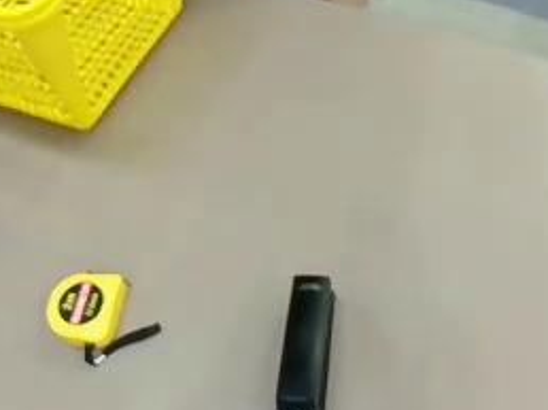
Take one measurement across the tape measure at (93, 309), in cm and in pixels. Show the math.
Real size: about 7.0 cm
Edge pixels: (70, 277), (119, 346)
Size in pixels = sqrt((119 - 70)^2 + (346 - 277)^2) = 85 px
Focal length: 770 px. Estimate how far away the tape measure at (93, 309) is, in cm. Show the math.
Distance = focal length * real size / size in pixels = 770 * 7.0 / 85 = 63.4 cm
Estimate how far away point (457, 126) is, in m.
0.66
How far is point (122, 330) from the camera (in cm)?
61.6
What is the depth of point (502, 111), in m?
0.66
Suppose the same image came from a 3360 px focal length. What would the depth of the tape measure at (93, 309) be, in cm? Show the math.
Distance = focal length * real size / size in pixels = 3360 * 7.0 / 85 = 276.7 cm
